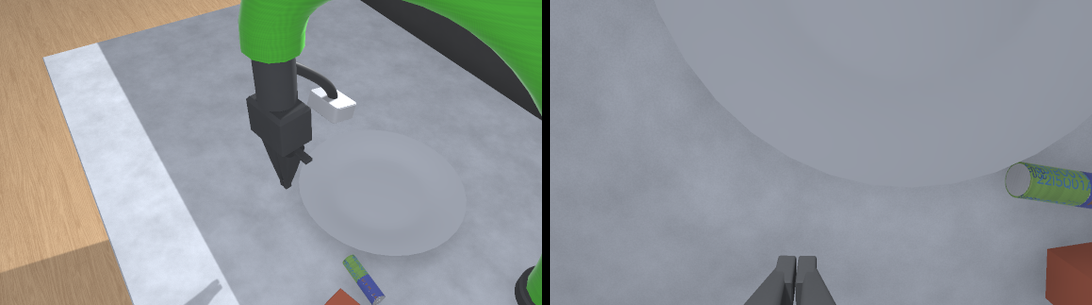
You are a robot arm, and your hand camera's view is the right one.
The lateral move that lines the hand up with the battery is 0.134 meters right.
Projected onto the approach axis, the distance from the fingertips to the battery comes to 0.053 meters.
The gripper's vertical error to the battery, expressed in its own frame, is 0.013 meters up.
